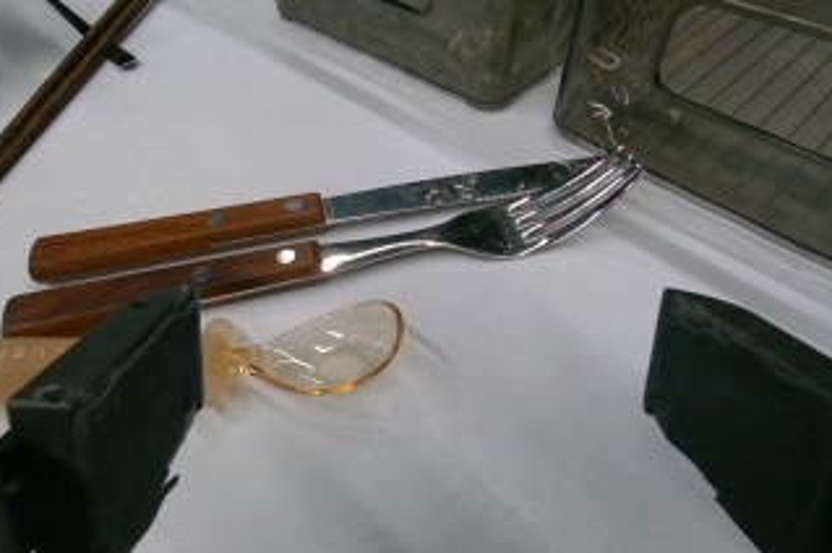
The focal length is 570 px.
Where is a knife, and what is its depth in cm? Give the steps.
Pixel: (178, 238)
Opposite edges: (30, 262), (574, 173)
Size in the image = √((574 - 30)² + (262 - 173)²) = 551 px
Physical size ≈ 18.4 cm
Depth = focal length × physical size / size in the image = 570 × 18.4 / 551 = 19.0 cm
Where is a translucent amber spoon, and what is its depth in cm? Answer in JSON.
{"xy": [335, 353], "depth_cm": 16.0}
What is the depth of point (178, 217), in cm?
18.9
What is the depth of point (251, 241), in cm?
18.8
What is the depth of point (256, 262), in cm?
17.6
